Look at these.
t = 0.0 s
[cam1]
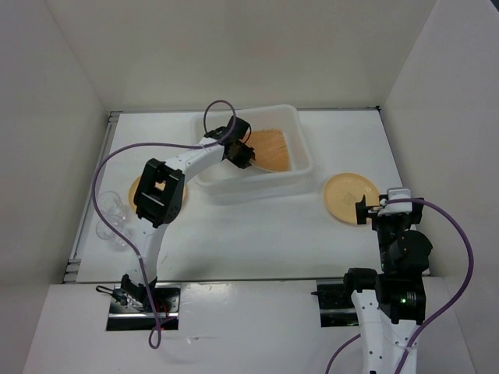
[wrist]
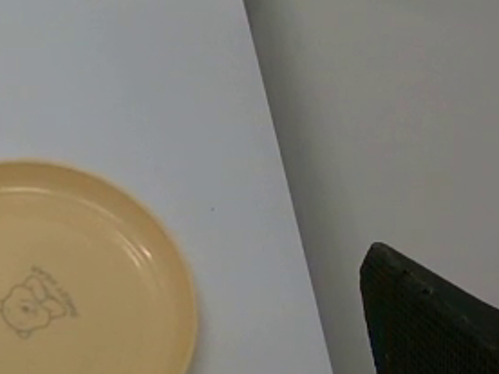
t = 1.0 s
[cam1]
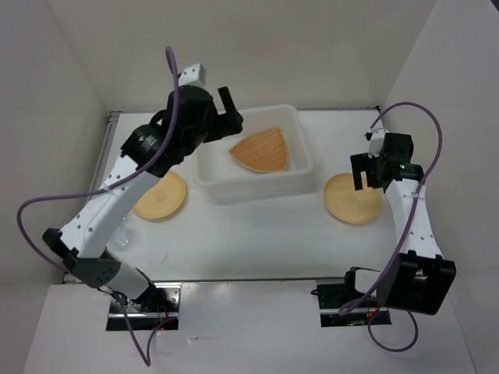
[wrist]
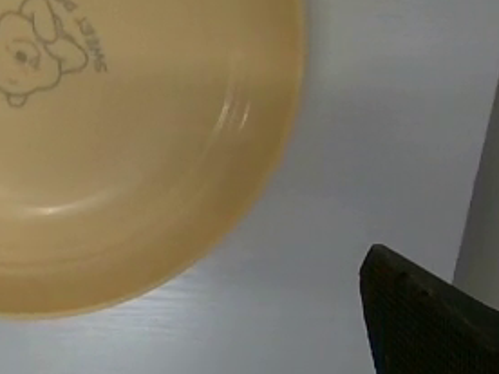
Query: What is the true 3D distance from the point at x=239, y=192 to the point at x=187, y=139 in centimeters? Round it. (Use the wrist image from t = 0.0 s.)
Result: 6 cm
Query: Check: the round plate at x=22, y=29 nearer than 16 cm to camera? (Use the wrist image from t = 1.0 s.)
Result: no
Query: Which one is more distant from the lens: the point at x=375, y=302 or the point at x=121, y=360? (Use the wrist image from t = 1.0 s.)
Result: the point at x=121, y=360
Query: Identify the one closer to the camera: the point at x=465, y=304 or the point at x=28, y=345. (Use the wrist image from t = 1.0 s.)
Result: the point at x=465, y=304
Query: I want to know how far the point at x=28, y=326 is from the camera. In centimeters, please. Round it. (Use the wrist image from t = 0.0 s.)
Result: 42 cm
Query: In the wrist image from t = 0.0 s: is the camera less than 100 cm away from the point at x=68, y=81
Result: yes
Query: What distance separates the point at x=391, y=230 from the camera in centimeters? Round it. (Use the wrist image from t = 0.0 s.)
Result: 52 cm
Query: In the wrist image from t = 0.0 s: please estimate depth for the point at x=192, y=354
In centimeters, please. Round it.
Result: 44 cm
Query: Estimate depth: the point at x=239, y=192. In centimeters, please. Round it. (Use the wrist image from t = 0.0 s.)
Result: 56 cm
